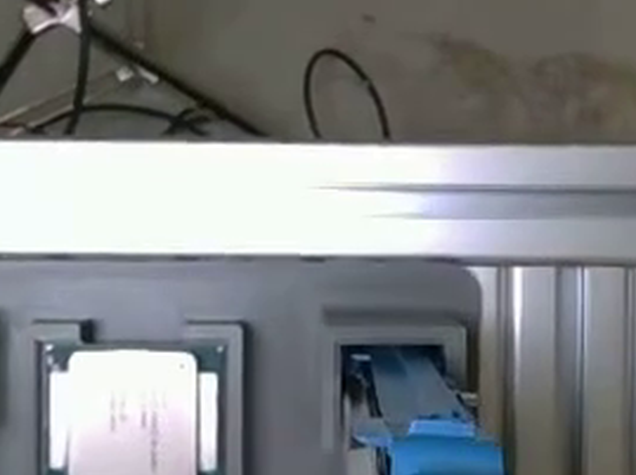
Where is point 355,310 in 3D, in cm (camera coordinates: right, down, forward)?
(1.2, 2.2, 28.6)

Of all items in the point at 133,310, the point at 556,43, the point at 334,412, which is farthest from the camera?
the point at 556,43

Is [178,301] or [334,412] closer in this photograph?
[334,412]

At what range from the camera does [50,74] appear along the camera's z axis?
40.79 inches

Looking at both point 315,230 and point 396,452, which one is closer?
point 396,452

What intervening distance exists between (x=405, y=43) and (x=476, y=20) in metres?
0.091

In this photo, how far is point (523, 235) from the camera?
0.949 feet

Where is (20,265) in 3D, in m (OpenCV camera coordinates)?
(-0.091, 0.009, 0.288)

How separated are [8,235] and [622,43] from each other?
0.972 meters

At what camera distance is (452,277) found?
28.8cm

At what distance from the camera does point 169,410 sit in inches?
10.69

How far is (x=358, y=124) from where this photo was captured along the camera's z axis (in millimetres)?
1106

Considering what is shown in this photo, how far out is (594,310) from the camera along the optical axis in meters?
0.290

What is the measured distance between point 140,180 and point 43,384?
0.068 m

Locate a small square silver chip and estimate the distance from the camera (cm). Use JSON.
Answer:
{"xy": [133, 424], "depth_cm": 27.2}

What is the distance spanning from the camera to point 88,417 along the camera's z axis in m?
0.271

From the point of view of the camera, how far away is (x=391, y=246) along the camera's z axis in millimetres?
289

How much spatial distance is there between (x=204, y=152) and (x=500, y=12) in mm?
894
